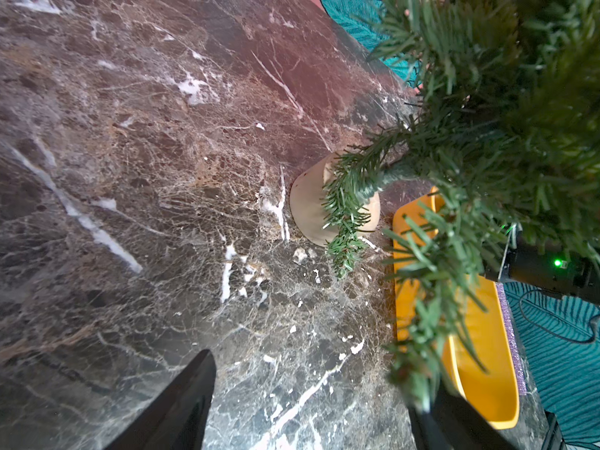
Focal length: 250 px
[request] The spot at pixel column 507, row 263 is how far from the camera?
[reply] Roughly 26.6 centimetres.
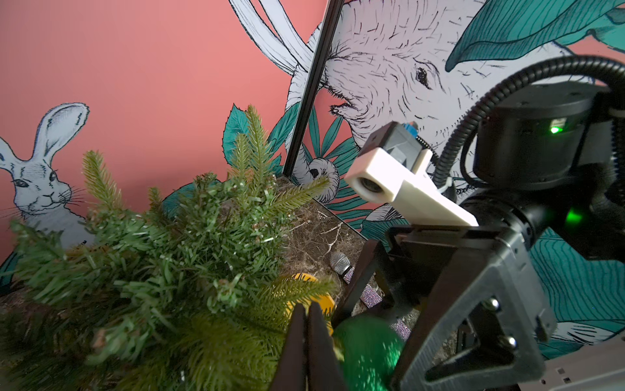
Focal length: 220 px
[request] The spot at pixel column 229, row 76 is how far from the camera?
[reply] Roughly 54.4 centimetres.
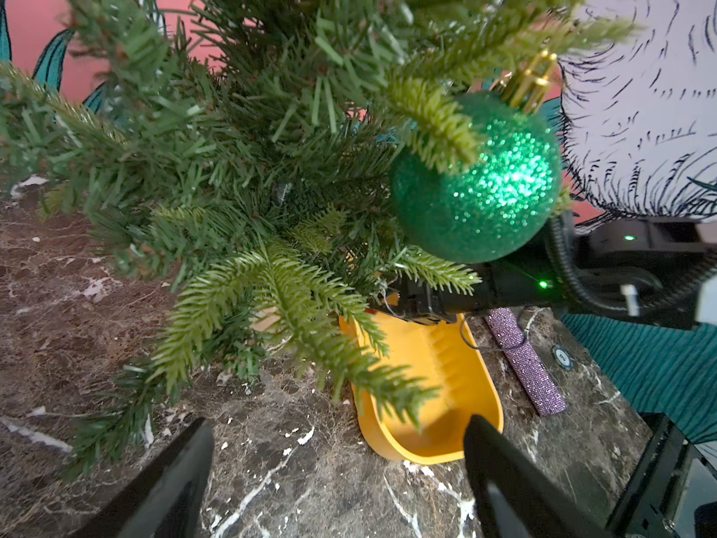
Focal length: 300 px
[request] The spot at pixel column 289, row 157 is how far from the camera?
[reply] Roughly 14.6 centimetres.
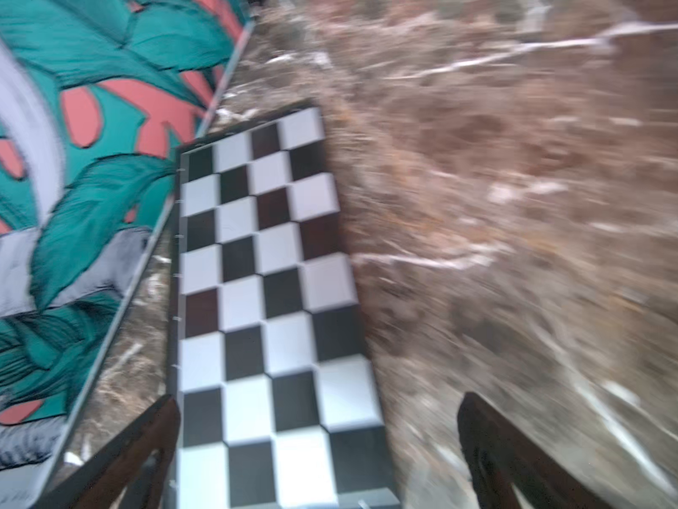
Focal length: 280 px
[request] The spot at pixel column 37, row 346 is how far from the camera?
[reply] Roughly 25.0 centimetres.
